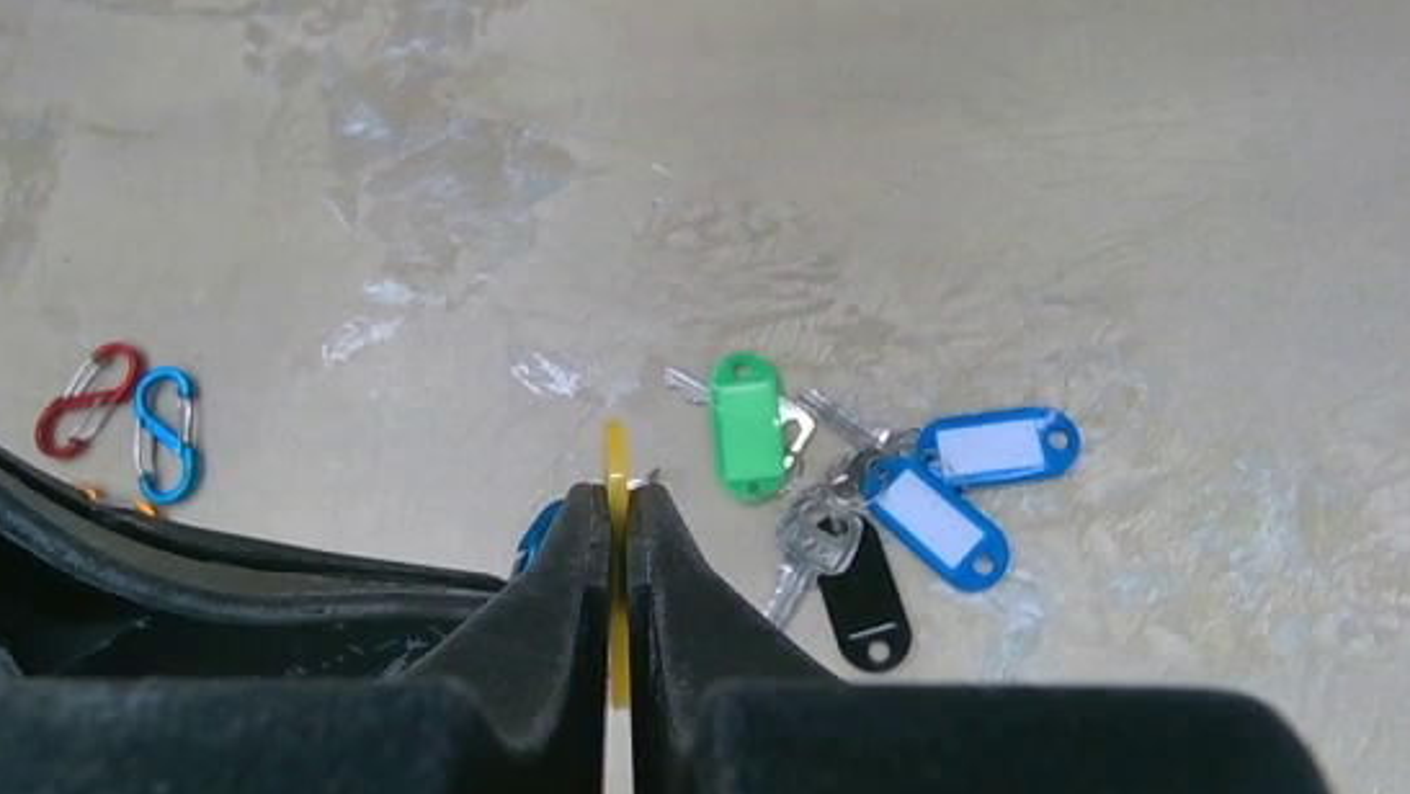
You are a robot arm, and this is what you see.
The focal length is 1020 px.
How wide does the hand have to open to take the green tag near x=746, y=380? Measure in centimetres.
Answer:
2.0 centimetres
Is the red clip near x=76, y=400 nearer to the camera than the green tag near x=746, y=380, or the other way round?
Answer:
the green tag
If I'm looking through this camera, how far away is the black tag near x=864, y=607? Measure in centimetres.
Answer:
30.4 centimetres
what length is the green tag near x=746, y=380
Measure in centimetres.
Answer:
4.8 centimetres
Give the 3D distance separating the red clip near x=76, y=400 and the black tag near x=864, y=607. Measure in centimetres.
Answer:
30.0 centimetres
